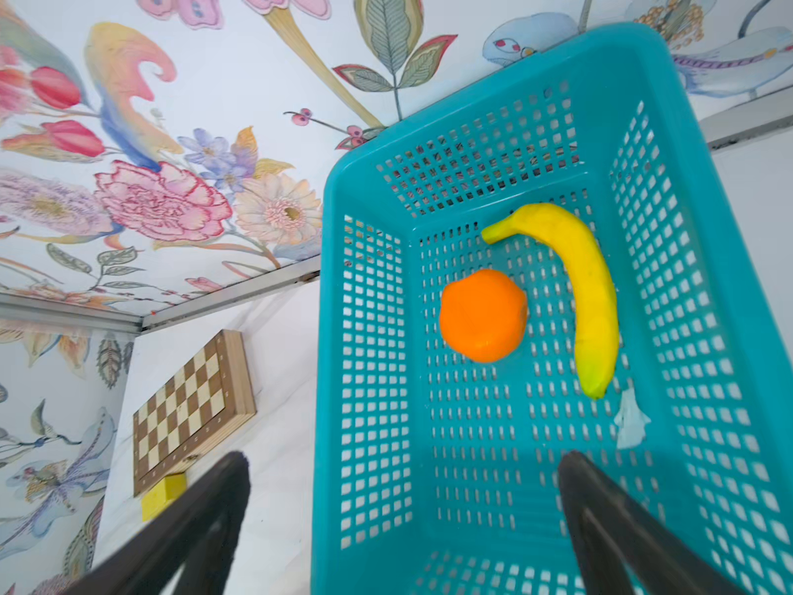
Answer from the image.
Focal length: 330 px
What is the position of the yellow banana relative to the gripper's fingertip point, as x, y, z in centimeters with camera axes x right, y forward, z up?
(11.9, 18.1, 9.7)

